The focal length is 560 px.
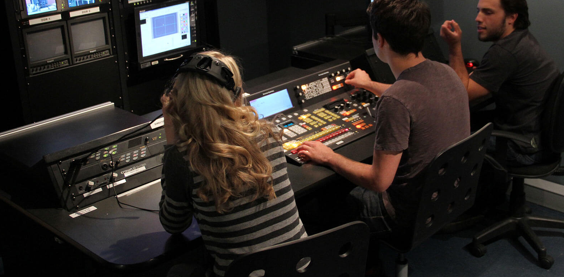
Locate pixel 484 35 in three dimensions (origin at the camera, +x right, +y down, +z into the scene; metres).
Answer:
(1.03, -0.52, 2.83)

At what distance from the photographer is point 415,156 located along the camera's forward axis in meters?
1.93

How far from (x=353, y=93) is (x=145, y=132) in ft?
3.61

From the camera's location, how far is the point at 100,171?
76.7 inches

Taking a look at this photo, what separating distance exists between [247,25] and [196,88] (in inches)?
141

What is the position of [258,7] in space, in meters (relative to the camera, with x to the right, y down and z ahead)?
(-0.21, -1.16, 4.99)

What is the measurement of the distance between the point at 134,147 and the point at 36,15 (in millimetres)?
1602

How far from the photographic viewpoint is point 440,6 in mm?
3504

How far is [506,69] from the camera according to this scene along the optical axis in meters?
2.65

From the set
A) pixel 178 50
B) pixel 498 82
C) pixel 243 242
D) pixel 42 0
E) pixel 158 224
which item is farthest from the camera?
pixel 178 50

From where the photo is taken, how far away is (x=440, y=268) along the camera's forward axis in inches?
108

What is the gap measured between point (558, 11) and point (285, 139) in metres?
1.78

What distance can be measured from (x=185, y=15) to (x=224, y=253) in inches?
106

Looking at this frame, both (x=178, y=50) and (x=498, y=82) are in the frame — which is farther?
(x=178, y=50)

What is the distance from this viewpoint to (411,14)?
1.92 m

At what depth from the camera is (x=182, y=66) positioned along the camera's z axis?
5.09 ft

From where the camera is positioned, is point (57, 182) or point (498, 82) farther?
point (498, 82)

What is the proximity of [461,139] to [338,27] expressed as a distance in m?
2.40

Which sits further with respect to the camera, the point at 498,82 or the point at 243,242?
the point at 498,82

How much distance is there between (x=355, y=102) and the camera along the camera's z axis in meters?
2.68

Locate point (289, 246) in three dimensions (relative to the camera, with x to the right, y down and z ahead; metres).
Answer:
(0.02, 0.26, 1.33)

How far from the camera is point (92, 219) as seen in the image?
1867mm

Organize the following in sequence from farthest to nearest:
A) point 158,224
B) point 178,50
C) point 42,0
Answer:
point 178,50 → point 42,0 → point 158,224
